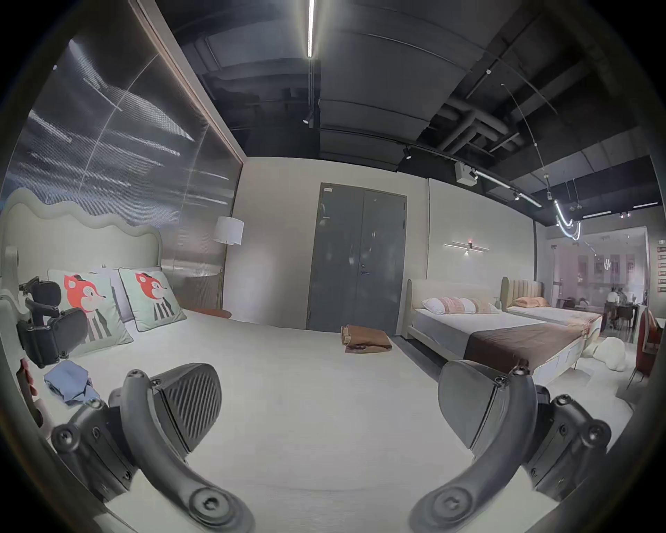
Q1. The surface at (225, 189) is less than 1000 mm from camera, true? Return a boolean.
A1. False

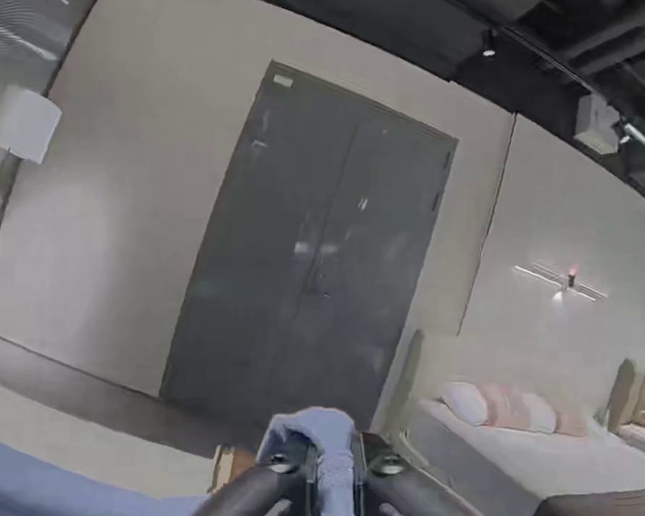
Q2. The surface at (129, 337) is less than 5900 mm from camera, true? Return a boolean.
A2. True

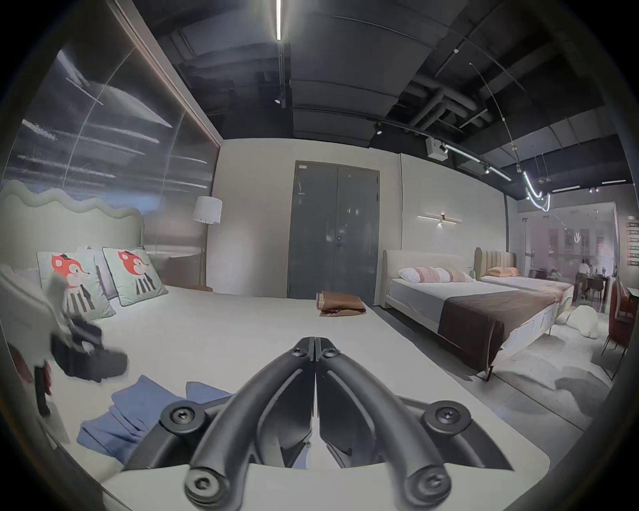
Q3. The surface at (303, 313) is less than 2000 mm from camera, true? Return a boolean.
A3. True

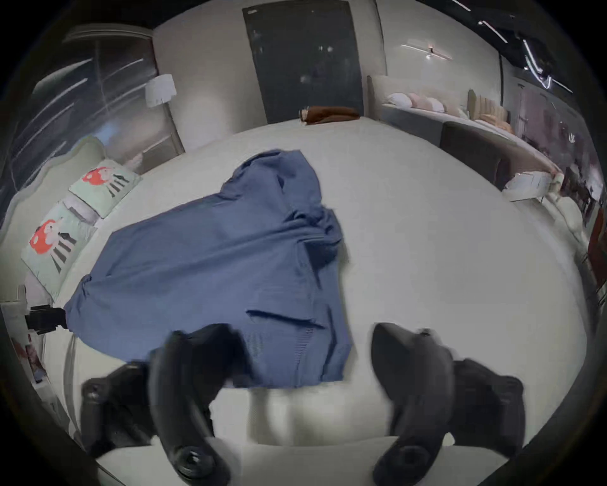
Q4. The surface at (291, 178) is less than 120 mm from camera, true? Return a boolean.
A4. False

